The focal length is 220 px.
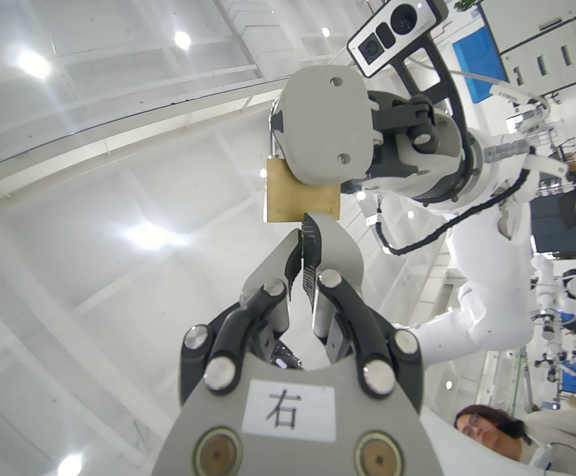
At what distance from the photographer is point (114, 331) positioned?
196.4 cm

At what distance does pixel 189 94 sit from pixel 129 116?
0.945 metres

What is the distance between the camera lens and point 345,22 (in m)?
4.351

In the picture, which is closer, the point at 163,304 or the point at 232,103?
the point at 163,304

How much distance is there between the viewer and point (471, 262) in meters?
0.286

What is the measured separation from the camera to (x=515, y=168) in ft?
0.653

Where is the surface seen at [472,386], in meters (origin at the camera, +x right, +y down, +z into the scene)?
(3.546, 2.858, 3.949)

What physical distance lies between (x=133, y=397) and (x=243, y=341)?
8.588 ft

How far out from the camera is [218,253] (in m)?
2.619

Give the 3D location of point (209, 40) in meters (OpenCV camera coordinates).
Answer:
(-1.149, -2.885, 2.903)

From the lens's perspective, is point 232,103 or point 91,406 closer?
point 91,406

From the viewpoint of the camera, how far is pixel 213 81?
111.29 inches

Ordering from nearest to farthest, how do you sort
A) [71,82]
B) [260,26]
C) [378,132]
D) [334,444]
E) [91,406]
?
1. [334,444]
2. [378,132]
3. [91,406]
4. [71,82]
5. [260,26]

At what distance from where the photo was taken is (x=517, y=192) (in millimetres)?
213

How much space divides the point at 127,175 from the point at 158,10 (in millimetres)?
2398

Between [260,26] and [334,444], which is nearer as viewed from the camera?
[334,444]

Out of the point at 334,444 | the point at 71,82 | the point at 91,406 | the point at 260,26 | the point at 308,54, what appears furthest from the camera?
the point at 308,54

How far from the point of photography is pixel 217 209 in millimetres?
2694

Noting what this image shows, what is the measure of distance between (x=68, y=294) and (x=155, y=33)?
3.213 meters

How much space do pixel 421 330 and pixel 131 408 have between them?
8.232 ft

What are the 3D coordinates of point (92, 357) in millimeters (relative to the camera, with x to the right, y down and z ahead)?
(-1660, 1023, 1776)

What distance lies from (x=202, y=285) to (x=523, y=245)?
8.518 ft

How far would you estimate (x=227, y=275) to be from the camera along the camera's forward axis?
262.6cm
